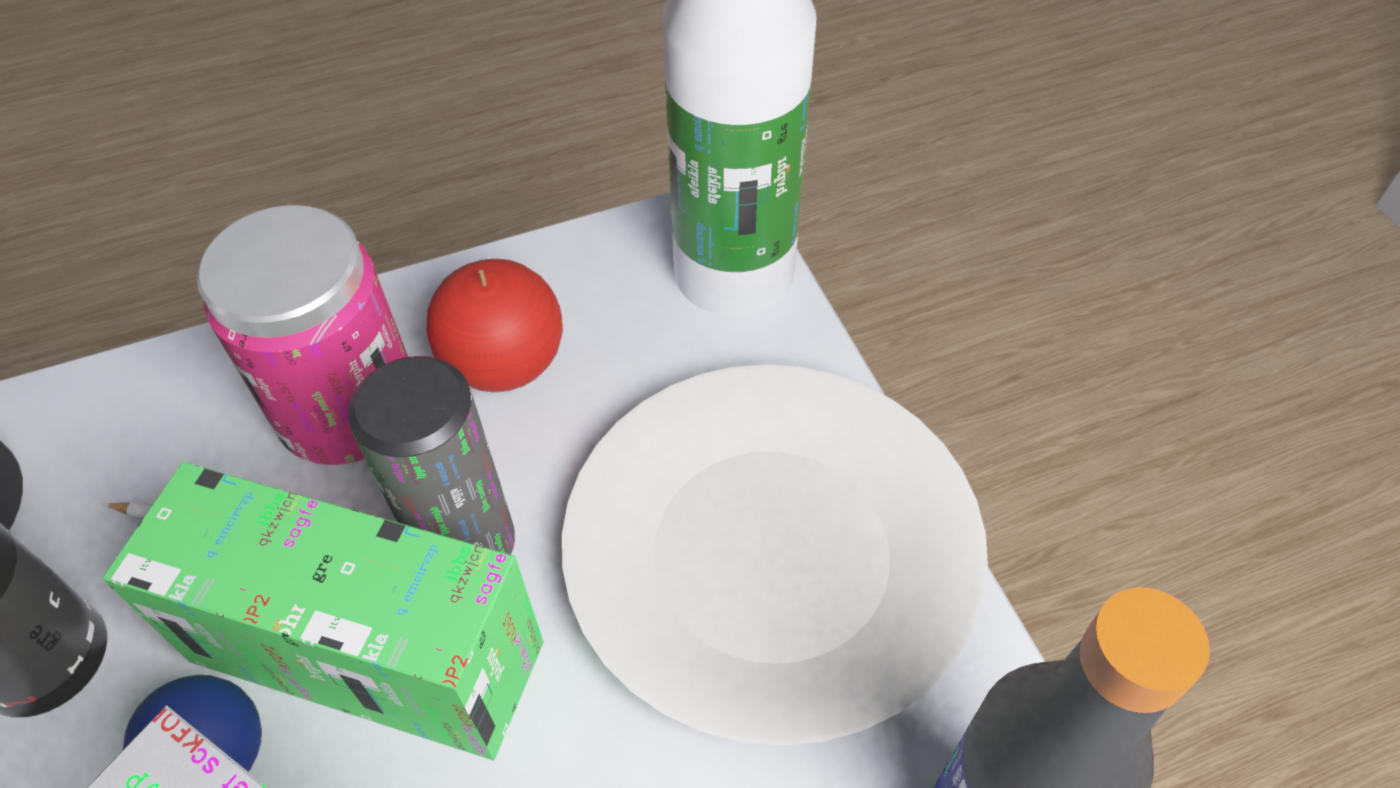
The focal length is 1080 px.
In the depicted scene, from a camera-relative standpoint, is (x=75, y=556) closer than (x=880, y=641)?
No

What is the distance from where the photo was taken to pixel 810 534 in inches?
22.51

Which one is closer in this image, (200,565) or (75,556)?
(200,565)

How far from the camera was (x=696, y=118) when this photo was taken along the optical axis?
54.7 centimetres

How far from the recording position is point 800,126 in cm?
56.6

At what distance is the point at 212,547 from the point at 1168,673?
14.99 inches

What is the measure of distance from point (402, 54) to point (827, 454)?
1593mm

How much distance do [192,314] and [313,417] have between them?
116.6cm

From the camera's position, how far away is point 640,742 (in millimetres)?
513

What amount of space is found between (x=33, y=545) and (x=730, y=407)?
38.1 cm

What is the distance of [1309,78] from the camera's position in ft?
6.100

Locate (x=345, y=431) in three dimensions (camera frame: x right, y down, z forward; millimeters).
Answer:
(-188, 20, 576)

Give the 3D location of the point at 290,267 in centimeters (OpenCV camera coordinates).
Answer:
(-19.6, -6.1, 52.0)

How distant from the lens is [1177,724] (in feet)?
3.995

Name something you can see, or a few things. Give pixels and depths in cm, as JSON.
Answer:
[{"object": "box", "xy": [334, 606], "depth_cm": 45.2}, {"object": "plate", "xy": [774, 554], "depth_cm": 56.5}]

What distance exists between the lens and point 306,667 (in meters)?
0.476

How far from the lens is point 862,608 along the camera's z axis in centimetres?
54.7

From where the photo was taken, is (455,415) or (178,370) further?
(178,370)
